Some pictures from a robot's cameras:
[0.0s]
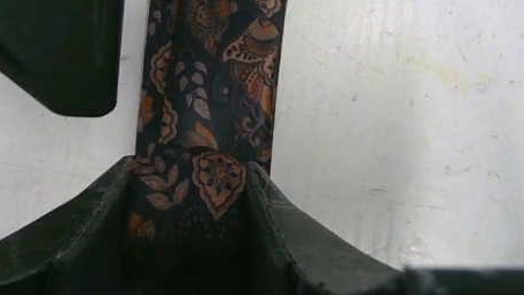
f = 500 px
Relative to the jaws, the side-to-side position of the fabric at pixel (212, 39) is 0.006 meters right.
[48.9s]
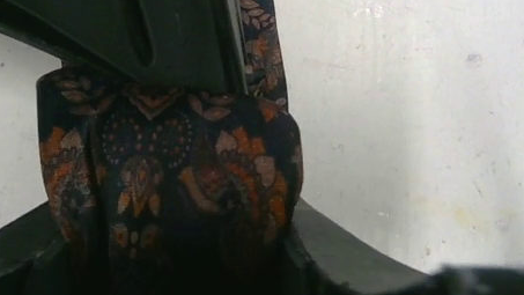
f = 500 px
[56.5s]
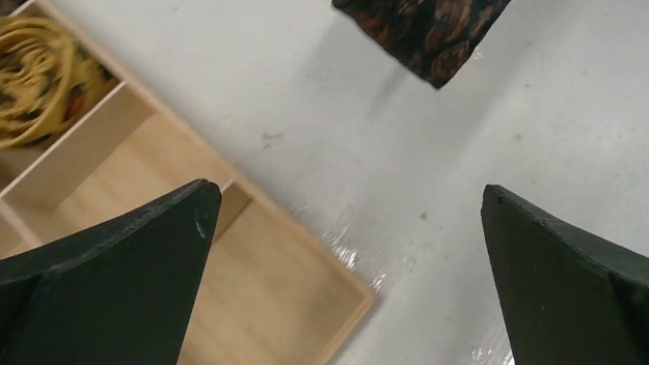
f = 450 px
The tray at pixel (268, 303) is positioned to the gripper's left.
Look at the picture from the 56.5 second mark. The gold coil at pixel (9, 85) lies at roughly 0.312 meters from the camera.
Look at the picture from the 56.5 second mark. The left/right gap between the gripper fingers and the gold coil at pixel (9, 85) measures 0.246 meters left.
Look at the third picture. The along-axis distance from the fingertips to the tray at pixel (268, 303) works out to 0.024 meters.
